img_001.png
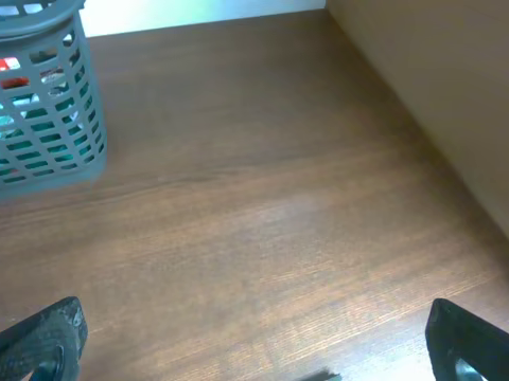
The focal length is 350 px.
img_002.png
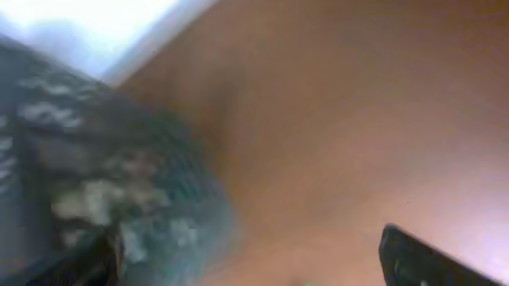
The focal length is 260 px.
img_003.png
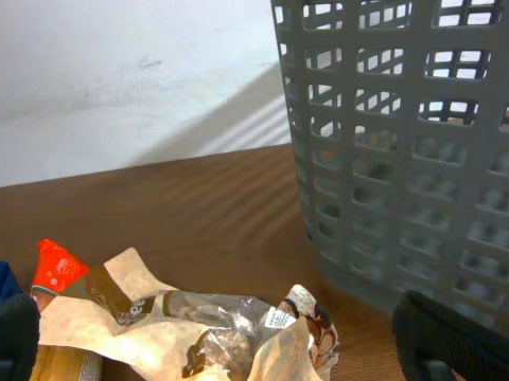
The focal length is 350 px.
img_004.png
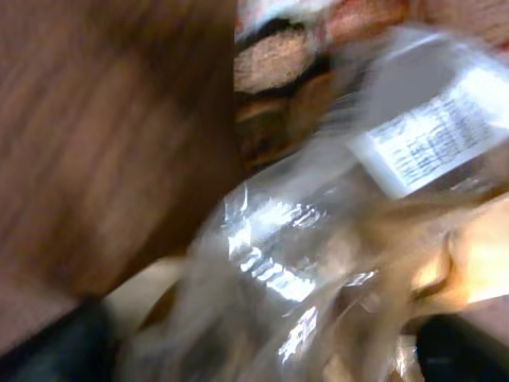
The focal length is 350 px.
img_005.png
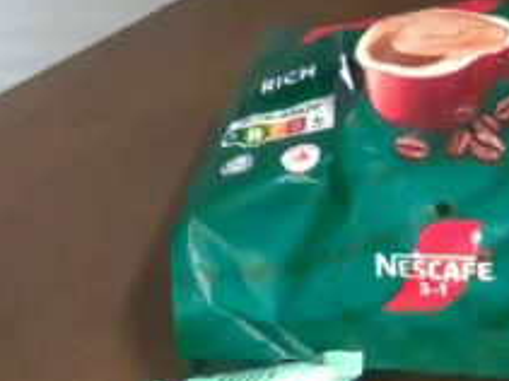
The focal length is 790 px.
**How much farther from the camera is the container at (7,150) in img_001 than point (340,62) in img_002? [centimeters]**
7.7 cm.

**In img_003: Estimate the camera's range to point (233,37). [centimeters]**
About 54.2 cm.

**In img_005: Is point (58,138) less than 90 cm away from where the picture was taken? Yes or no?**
Yes.

